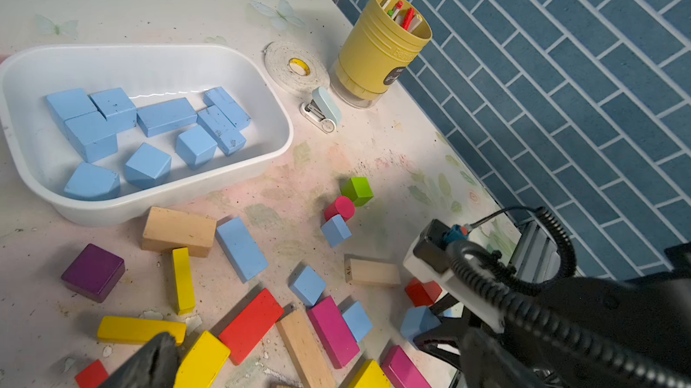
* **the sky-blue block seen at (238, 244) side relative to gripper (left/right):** left
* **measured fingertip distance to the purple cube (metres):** 0.22
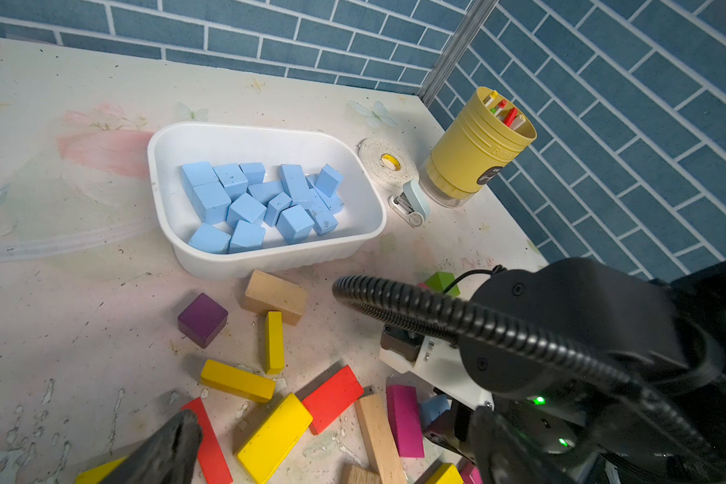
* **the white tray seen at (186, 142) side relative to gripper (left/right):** left
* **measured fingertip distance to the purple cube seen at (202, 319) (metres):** 0.18
